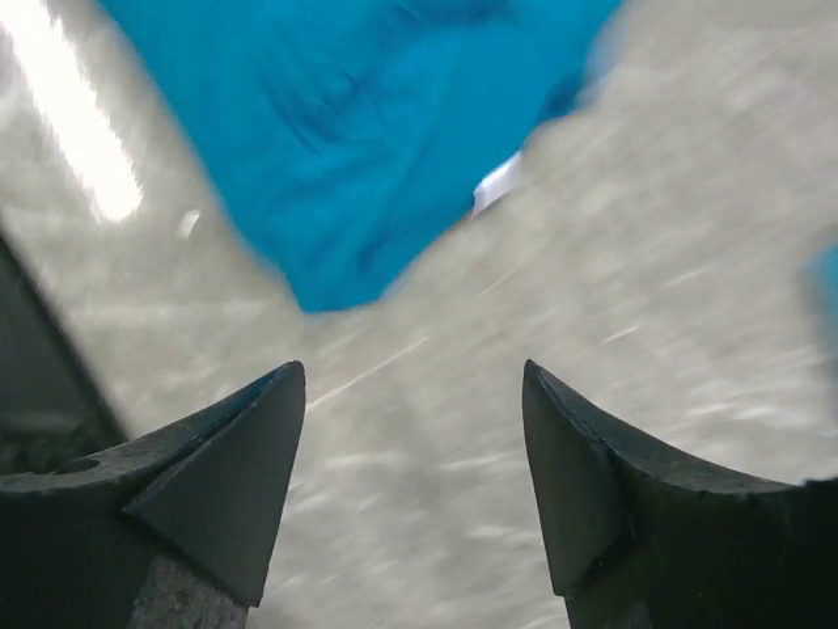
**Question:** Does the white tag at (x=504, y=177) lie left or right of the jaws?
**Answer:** right

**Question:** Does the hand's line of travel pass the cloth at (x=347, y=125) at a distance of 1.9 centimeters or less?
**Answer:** No

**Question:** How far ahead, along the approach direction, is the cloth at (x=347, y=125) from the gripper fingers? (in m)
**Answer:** Approx. 0.164 meters.

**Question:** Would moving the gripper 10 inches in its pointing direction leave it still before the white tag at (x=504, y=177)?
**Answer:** No

